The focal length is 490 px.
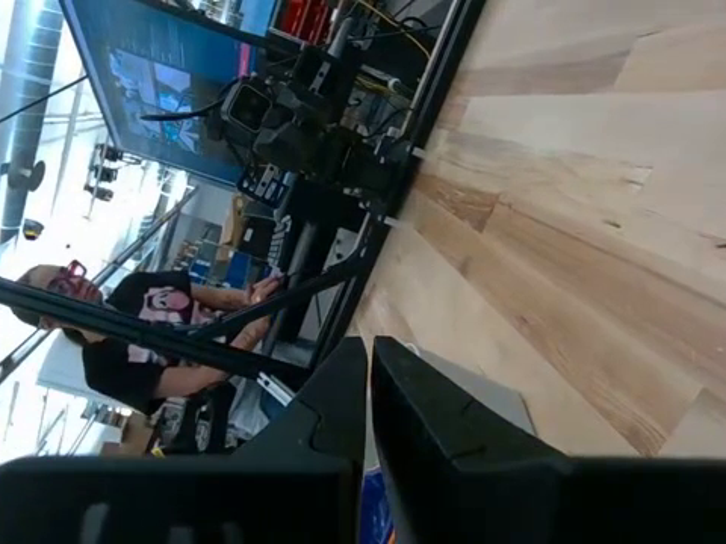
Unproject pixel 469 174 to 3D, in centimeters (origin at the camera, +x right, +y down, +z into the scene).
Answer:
(10.5, -9.7, 50.7)

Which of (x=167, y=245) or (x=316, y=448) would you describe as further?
(x=167, y=245)

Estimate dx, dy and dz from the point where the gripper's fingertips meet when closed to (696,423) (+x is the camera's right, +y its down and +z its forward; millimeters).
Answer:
(134, 43, 102)

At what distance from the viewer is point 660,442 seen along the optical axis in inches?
8.79

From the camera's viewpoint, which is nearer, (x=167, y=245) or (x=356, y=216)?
(x=356, y=216)

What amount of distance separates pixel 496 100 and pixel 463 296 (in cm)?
20.9

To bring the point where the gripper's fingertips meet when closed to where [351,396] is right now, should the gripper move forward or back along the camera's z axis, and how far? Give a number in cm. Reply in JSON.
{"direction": "back", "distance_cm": 3.3}

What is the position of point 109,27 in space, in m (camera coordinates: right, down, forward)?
(-0.485, -0.469, 0.909)

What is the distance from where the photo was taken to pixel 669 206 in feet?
0.860

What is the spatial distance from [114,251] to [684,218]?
16.210ft

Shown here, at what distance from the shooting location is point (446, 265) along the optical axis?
1.590ft

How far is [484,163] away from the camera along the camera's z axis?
480 millimetres

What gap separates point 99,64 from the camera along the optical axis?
0.997 meters

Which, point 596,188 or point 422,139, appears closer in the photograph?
point 596,188

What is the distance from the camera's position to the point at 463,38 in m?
0.666

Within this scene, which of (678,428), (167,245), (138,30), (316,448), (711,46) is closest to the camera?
(316,448)

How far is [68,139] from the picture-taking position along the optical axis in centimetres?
407.5

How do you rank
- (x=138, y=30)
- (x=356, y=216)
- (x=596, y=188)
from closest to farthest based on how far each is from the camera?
1. (x=596, y=188)
2. (x=356, y=216)
3. (x=138, y=30)

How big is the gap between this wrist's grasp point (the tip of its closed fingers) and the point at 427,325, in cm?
37.6

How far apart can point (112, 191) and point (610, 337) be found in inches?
194.62

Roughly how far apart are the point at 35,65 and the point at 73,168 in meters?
1.050

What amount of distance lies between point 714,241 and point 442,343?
0.775 ft

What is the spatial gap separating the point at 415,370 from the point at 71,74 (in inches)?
184.76

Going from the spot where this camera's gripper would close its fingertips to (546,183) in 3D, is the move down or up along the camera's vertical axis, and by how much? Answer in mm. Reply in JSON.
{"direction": "up", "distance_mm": 84}

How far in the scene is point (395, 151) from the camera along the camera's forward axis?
718 millimetres

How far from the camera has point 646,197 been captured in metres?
0.278

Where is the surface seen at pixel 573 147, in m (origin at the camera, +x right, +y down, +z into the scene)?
(0.145, -0.086, 0.356)
